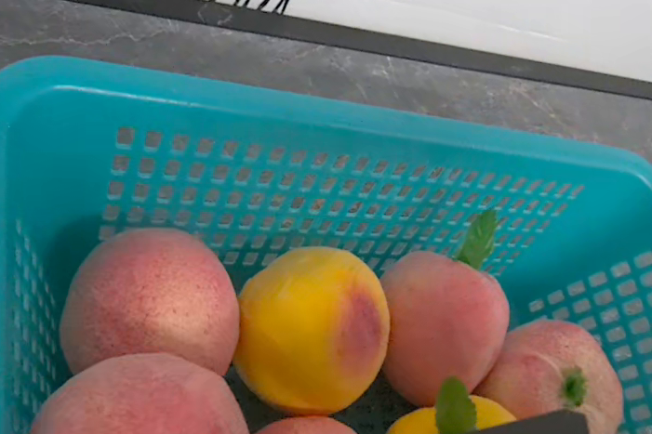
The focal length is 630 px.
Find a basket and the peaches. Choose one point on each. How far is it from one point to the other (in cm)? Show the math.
Basket: pixel (269, 122), depth ~ 25.2 cm
Peaches: pixel (308, 331), depth ~ 26.1 cm
Offset across the image ~ 8.1 cm
Depth offset = 26.1 - 25.2 = 0.9 cm
Straight-line distance = sqrt(offset across the image**2 + depth offset**2) = sqrt(8.1**2 + 0.9**2) = 8.1 cm
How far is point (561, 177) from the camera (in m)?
0.33
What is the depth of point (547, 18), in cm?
52.1
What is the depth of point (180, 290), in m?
0.24
